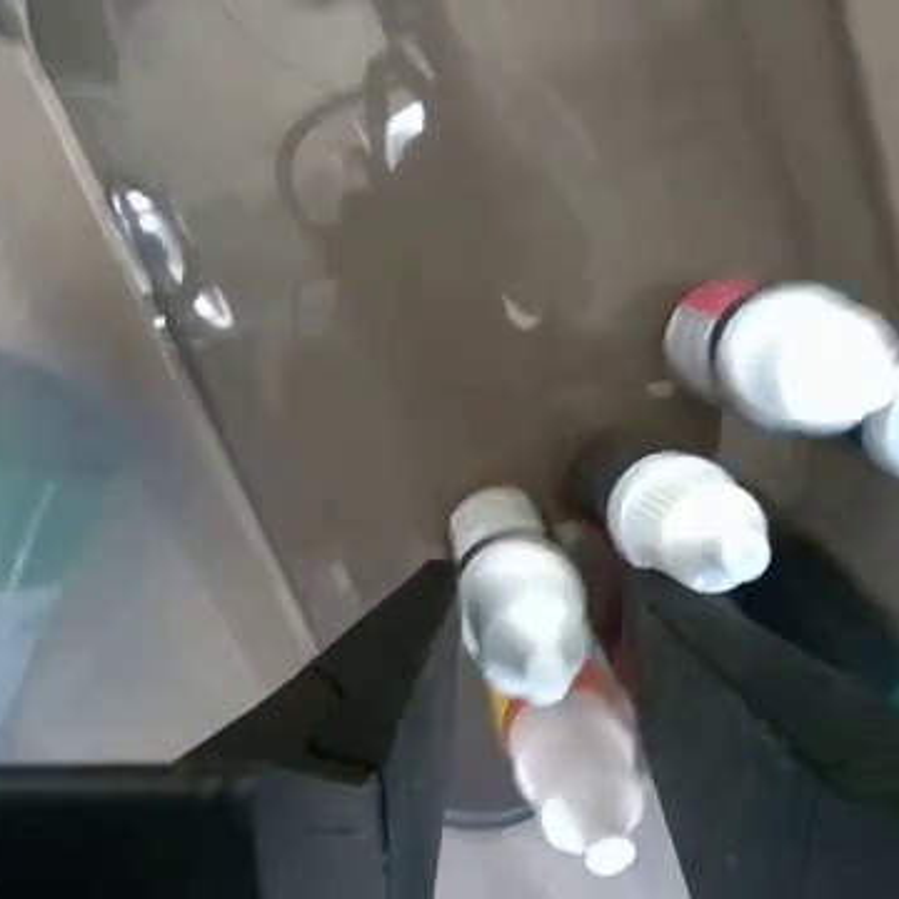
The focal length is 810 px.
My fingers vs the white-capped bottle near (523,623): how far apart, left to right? My estimate is 0.003 m to the left.
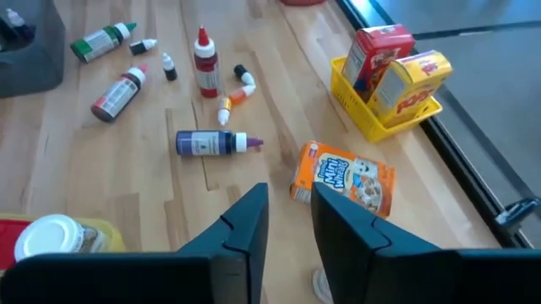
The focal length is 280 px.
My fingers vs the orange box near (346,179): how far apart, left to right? My estimate is 0.087 m to the right.
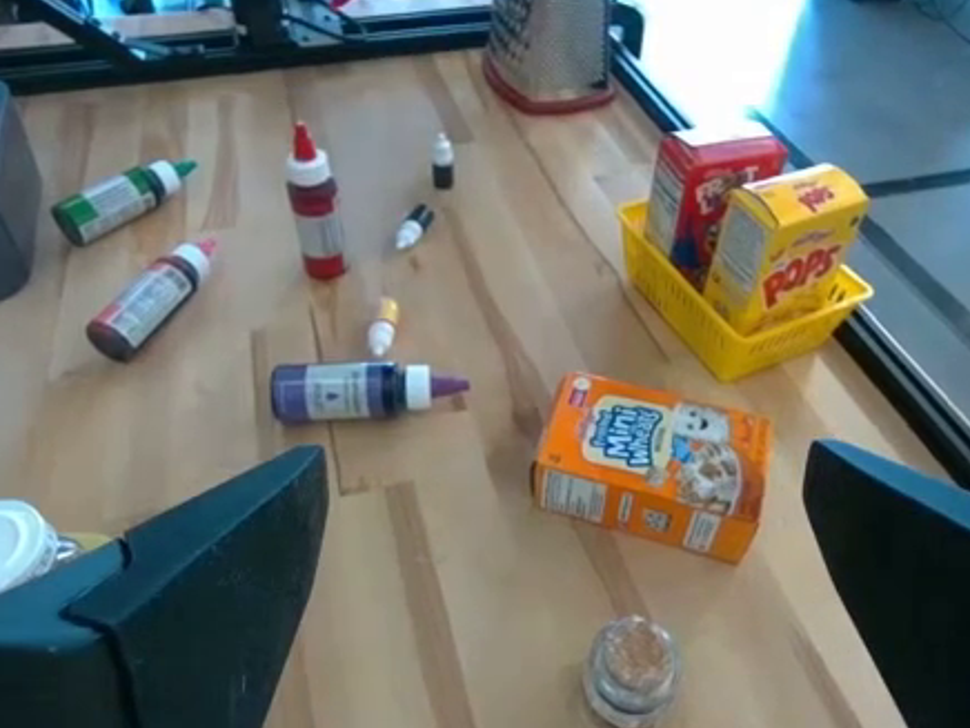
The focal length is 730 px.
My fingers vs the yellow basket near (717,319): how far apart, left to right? My estimate is 0.117 m to the right.
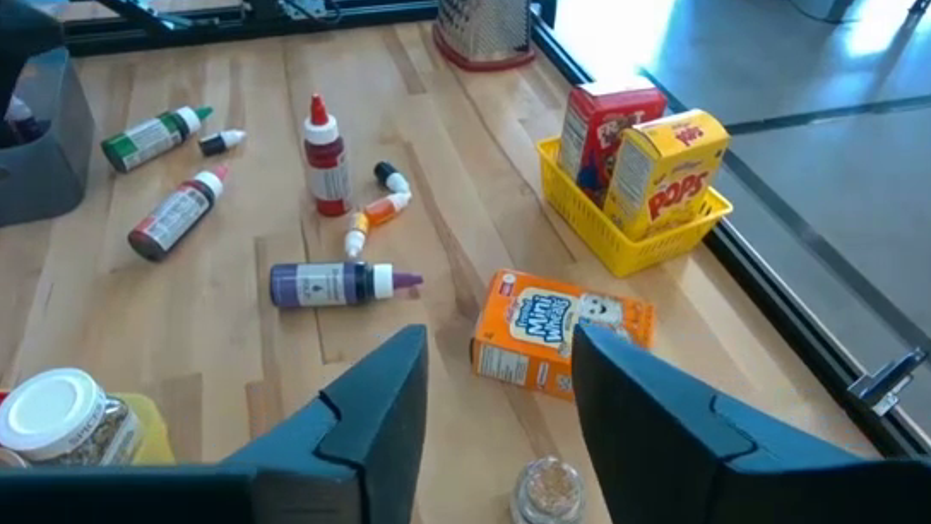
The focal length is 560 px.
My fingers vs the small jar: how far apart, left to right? My estimate is 0.037 m to the right.
